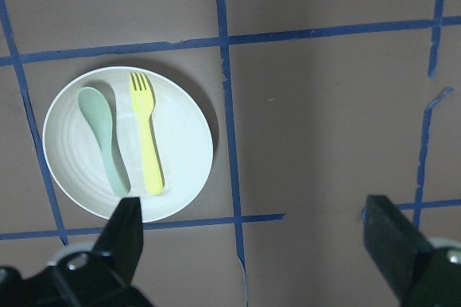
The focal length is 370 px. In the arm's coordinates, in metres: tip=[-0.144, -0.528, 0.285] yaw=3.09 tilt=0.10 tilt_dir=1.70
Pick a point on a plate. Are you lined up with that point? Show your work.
Plate: at (188, 141)
Going straight down, the gripper lands at: (236, 73)
Gap right in the image ≈ -0.059 m
Gap up in the image ≈ -0.082 m
Image right, in the arm's axes = (cos(yaw), sin(yaw)) = (cos(3.09), sin(3.09)) = (-0.999, 0.052)
Image up, in the arm's axes = (-sin(yaw), cos(yaw)) = (-0.052, -0.999)
Move = gap right * image right + gap up * image up = -0.059 * (-0.999, 0.052) + (-0.082) * (-0.052, -0.999) = (0.063, 0.079) m
Goal = tip + move = (-0.144, -0.528) + (0.063, 0.079) = (-0.081, -0.449) m
Distance to move = sqrt(0.063^2 + 0.079^2) = 0.101 m
Lined up (within 0.02 m)? 0.101 >= 0.02, so no
